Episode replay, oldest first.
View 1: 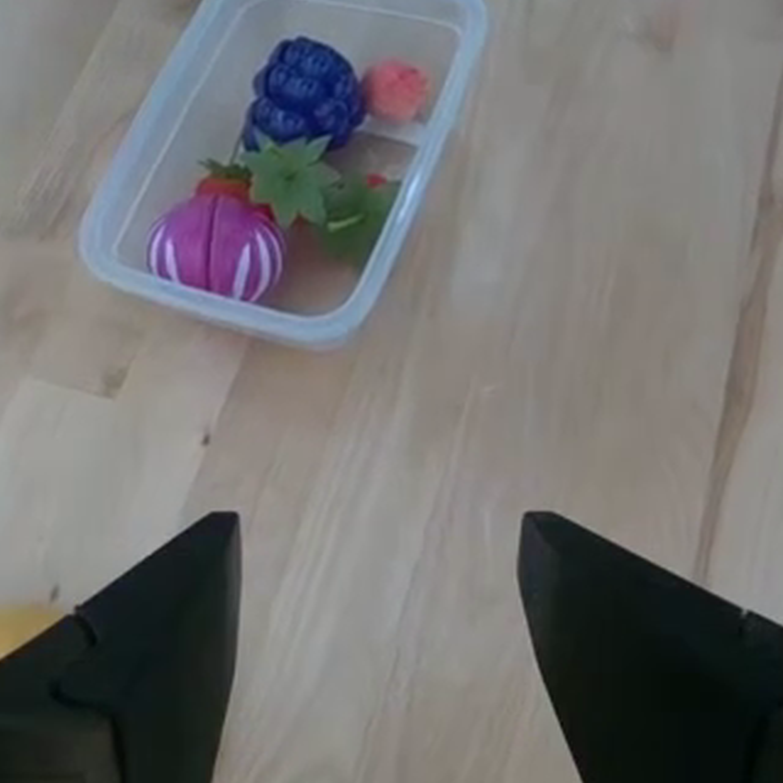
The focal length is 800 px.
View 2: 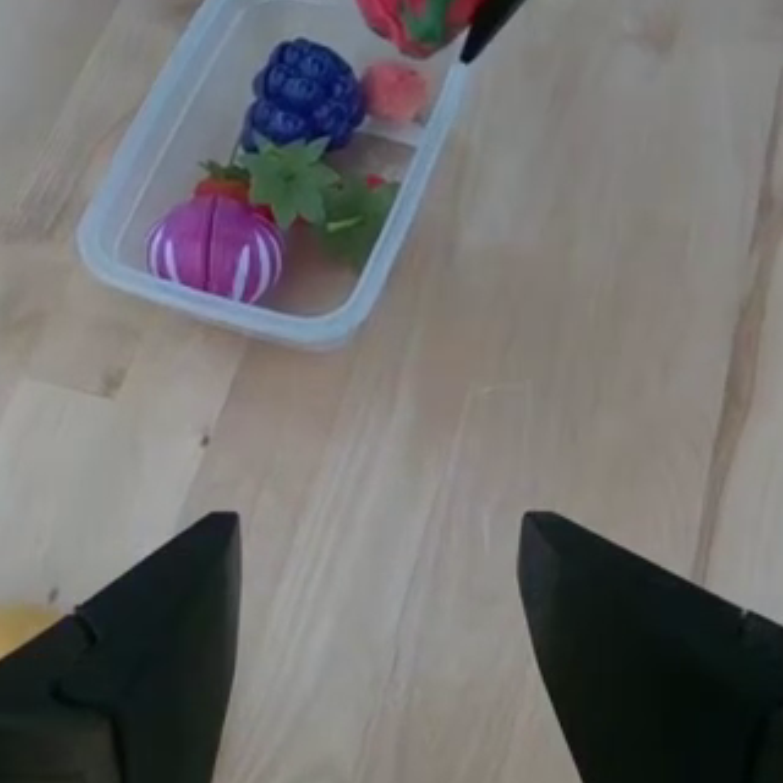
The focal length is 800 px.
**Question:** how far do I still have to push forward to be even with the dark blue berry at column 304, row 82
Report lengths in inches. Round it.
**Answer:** 10

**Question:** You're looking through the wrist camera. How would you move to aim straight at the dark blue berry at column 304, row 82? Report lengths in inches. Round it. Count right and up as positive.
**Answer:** -1, +3

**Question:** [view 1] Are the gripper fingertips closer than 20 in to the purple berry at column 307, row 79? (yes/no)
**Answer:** Yes.

